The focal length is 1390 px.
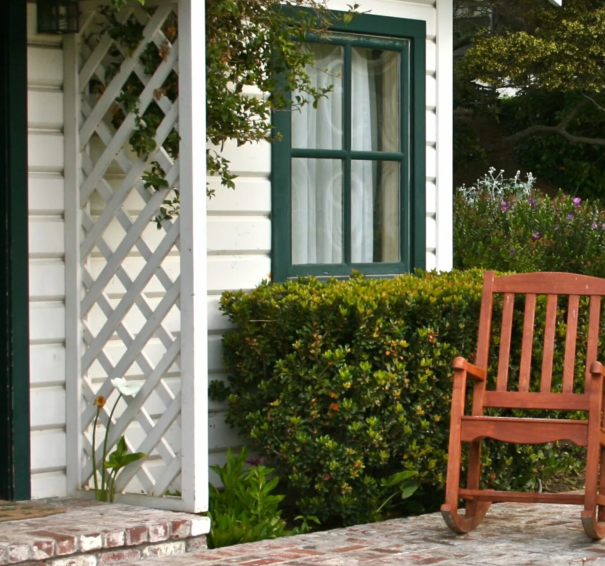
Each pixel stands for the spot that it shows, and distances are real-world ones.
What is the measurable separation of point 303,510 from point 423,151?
8.10 feet

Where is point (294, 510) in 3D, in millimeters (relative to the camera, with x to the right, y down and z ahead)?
(-43, 1200, 7290)

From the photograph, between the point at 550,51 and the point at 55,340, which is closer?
the point at 55,340

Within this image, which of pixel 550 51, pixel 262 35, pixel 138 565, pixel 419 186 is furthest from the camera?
pixel 550 51

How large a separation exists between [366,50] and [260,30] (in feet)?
4.42

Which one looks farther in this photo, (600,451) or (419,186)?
(419,186)

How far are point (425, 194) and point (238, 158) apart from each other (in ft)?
4.64

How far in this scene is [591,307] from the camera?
6.45 meters

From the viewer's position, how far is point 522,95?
2084 centimetres

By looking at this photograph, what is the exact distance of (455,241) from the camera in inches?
409

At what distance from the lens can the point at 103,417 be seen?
6.62 m

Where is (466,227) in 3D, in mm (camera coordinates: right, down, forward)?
(1244, -422, 10515)

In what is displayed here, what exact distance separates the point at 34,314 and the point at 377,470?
6.32ft

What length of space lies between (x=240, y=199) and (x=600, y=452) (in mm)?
2398

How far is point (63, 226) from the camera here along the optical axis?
21.8 ft

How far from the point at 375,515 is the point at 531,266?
322cm

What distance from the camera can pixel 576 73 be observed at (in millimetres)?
18411

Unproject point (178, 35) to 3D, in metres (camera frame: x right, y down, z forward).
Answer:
(-0.55, -1.10, 6.16)

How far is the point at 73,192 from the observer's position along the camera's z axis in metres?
6.61

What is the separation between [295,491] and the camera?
728cm

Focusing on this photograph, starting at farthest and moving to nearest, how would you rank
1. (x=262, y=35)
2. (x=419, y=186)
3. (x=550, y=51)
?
1. (x=550, y=51)
2. (x=419, y=186)
3. (x=262, y=35)

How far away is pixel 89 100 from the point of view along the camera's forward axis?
675 centimetres

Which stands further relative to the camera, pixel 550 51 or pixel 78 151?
pixel 550 51
